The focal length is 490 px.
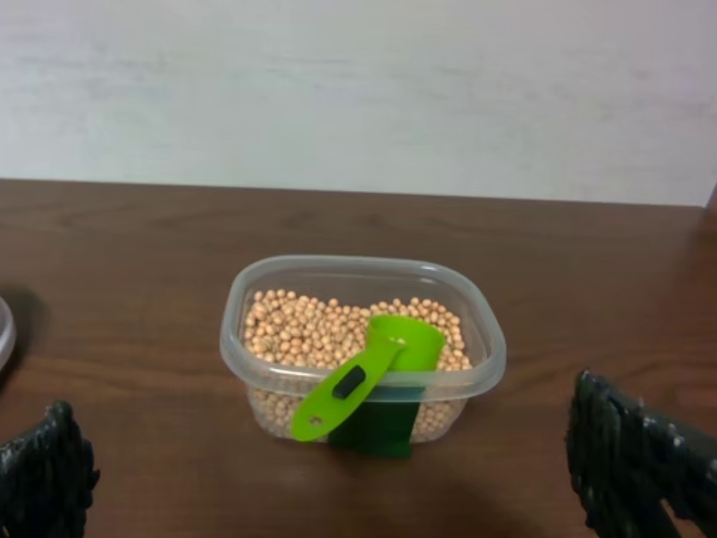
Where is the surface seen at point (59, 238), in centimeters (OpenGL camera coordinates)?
(-30.2, 3.1, -45.9)

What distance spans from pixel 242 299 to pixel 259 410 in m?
0.067

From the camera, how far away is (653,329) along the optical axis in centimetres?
43.9

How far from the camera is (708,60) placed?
583 millimetres

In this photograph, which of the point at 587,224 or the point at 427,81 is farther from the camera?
the point at 587,224

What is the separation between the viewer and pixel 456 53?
1.790 ft

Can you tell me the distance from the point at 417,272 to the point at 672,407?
7.99 inches

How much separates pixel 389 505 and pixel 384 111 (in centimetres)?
43.7

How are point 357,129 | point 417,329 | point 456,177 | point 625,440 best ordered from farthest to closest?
point 456,177 > point 357,129 > point 417,329 > point 625,440

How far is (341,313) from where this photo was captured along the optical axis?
333 mm

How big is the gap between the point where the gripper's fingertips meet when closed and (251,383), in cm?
15.6

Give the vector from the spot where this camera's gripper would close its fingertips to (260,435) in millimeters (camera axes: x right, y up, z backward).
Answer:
(-51, -68, -200)

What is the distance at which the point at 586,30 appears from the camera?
549mm

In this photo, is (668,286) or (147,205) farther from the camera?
(147,205)

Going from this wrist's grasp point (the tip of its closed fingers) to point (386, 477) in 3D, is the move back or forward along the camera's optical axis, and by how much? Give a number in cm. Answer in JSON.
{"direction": "forward", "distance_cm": 18.7}

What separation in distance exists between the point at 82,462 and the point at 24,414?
0.250 metres

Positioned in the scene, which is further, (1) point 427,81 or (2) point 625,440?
(1) point 427,81

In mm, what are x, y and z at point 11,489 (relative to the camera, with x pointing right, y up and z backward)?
(-55, -35, -71)

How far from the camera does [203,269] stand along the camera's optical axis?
1.446 feet

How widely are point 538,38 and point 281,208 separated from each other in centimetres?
34.0

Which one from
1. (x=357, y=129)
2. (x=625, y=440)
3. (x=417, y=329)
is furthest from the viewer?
(x=357, y=129)

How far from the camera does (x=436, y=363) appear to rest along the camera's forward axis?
289mm

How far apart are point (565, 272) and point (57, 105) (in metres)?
0.585

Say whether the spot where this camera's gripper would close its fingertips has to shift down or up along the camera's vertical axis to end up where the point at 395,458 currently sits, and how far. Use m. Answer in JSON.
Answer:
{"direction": "down", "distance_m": 0.079}

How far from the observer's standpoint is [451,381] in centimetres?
25.4

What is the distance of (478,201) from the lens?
2.092 ft

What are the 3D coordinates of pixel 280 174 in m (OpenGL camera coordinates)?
(-0.098, 0.118, -0.596)
